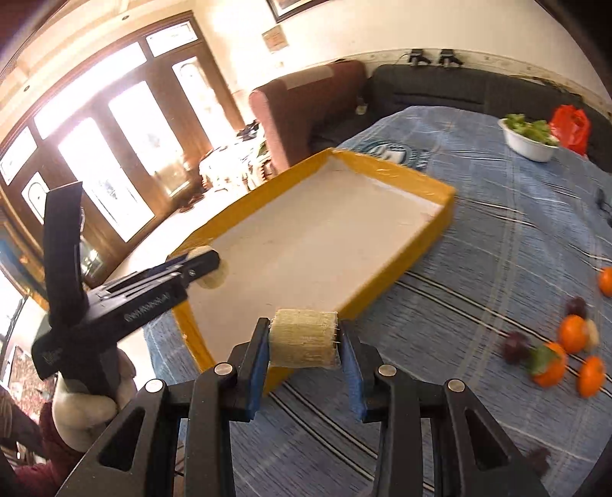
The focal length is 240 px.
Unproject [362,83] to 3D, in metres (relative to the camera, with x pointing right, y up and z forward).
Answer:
(0.439, 1.327, 1.310)

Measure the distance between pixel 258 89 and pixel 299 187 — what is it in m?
1.076

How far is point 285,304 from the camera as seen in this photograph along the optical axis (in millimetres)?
235

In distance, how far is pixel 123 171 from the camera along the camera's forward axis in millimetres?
2019

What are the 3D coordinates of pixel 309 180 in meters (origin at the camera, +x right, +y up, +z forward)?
(0.011, 0.134, 0.361)

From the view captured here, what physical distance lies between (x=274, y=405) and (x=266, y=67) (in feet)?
9.474

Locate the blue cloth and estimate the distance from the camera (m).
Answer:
(477, 244), 0.207 m

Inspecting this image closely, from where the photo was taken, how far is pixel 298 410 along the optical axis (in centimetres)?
16.2

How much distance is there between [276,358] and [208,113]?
10.973 ft

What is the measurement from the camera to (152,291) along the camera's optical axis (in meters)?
0.117

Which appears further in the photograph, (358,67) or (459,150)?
(358,67)

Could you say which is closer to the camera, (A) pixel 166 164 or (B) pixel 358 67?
(B) pixel 358 67

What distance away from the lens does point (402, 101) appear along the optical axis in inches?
44.32

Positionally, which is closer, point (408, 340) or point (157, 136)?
point (408, 340)

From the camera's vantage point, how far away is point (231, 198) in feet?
7.259

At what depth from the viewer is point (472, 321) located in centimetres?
16.2

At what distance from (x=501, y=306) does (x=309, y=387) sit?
189mm

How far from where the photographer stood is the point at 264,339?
0.097 meters
